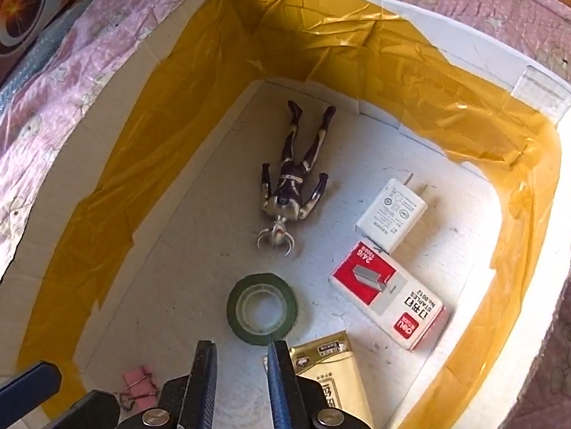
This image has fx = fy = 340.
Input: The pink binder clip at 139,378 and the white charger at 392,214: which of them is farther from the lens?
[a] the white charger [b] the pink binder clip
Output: [b] the pink binder clip
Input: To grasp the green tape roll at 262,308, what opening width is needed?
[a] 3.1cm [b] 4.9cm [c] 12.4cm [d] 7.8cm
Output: [b] 4.9cm
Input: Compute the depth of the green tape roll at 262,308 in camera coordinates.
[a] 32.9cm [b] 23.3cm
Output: [b] 23.3cm
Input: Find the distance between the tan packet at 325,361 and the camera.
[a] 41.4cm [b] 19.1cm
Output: [b] 19.1cm
